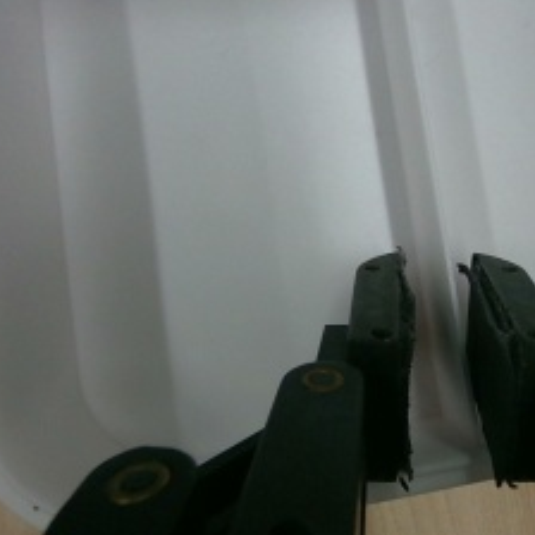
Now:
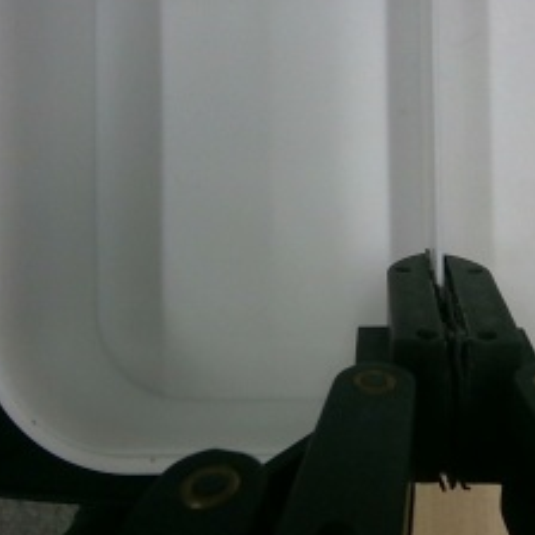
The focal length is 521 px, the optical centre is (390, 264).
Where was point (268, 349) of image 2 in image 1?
out of view
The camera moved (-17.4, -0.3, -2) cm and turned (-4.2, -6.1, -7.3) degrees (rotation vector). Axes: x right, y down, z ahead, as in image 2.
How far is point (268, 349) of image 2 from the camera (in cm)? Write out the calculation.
Match in image 1: out of view, so can't triangulate
Estimated depth ≈ 18.6 cm
